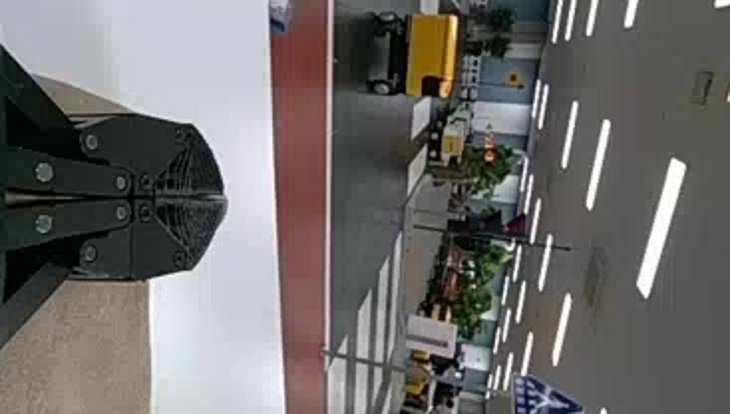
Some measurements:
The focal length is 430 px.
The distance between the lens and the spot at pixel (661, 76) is 13.5 ft.
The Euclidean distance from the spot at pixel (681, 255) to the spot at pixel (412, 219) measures 14.2 ft.
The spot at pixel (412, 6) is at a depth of 18.2 ft.
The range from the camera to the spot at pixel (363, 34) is 12.1 ft.
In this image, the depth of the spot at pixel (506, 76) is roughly 47.5 ft.
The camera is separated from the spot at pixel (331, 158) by 10.8 ft.
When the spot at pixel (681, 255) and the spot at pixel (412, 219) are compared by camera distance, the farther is the spot at pixel (412, 219).
